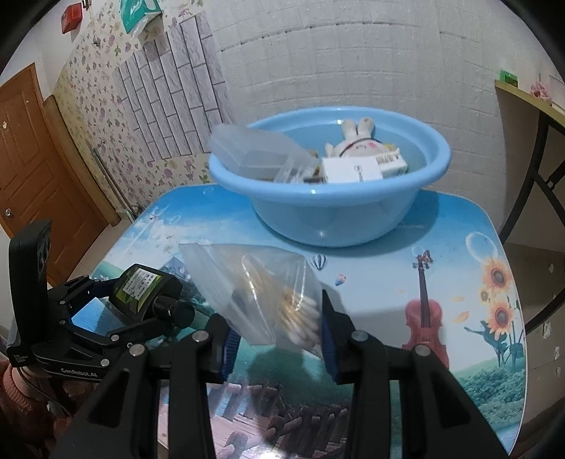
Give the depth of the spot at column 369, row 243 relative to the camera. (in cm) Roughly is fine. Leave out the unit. 21
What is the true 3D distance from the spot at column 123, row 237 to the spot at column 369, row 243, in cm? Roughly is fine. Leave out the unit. 41
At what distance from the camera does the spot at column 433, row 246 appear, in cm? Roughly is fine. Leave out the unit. 19
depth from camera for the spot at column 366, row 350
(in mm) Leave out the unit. 66
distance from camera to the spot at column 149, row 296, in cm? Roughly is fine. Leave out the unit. 16
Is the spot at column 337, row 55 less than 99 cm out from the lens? Yes.
